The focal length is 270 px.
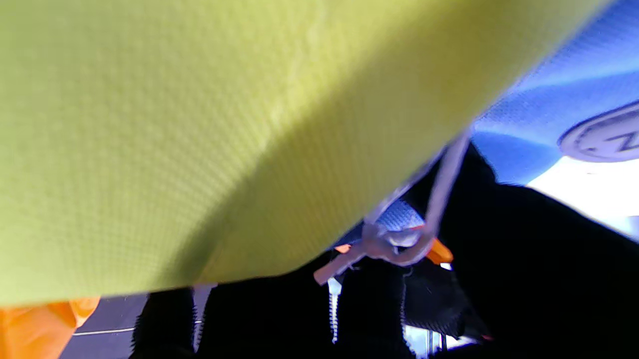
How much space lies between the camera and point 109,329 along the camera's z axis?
0.45 m

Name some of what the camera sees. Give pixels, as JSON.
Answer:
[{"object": "grey zip cord", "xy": [394, 244]}]

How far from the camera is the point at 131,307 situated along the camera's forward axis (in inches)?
18.38

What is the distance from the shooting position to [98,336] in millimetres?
438
